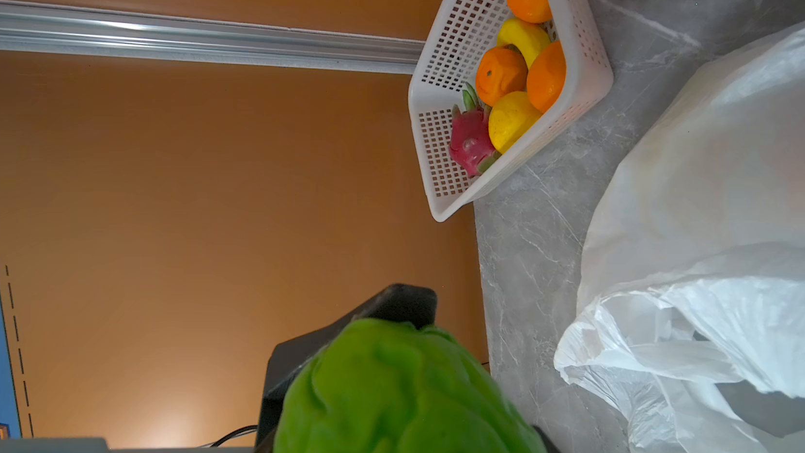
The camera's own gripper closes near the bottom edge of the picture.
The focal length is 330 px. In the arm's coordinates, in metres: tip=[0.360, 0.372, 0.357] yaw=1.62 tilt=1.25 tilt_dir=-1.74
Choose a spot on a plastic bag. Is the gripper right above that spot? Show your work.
Plastic bag: at (735, 327)
Spot straight below the gripper: (728, 348)
Gap right in the picture ~ 0.002 m
Gap up in the picture ~ 0.011 m
Picture right, in the arm's axes = (cos(yaw), sin(yaw)) = (cos(1.62), sin(1.62)) = (-0.049, 0.999)
Picture up, in the arm's axes = (-sin(yaw), cos(yaw)) = (-0.999, -0.049)
Move = gap right * picture right + gap up * picture up = 0.002 * (-0.049, 0.999) + 0.011 * (-0.999, -0.049) = (-0.011, 0.001) m
Goal = tip + move = (0.360, 0.372) + (-0.011, 0.001) = (0.349, 0.373) m
Distance to move = sqrt((-0.011)**2 + 0.001**2) = 0.011 m
Lined up (within 0.02 m)? 0.011 < 0.02, so yes
